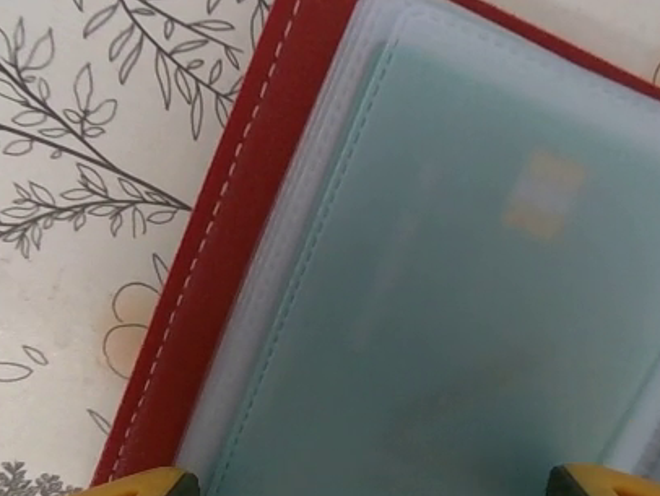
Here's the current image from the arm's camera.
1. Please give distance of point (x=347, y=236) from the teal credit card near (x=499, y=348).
about 2.6cm
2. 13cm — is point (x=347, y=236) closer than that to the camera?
yes
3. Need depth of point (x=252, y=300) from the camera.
about 9.2cm
